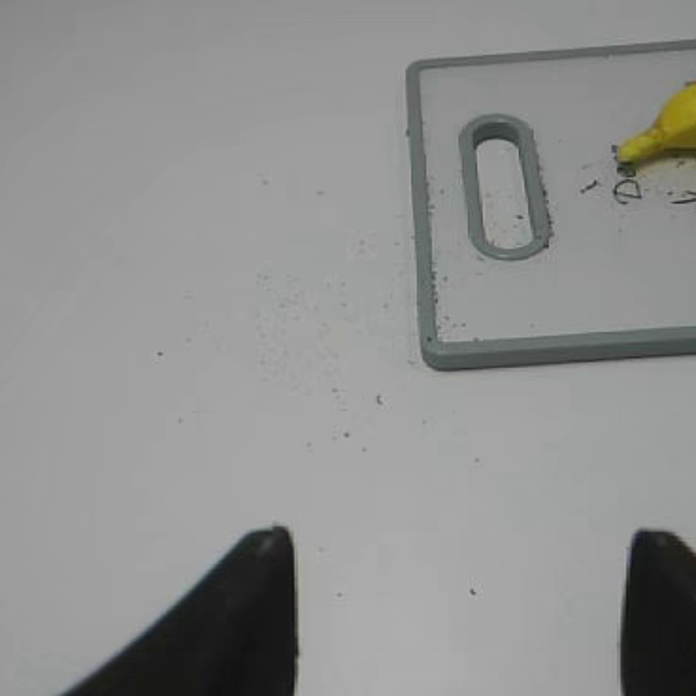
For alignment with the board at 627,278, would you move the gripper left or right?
Hmm, right.
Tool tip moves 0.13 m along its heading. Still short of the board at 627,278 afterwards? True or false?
true
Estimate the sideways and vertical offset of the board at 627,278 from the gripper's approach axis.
Move 0.083 m right and 0.046 m down.
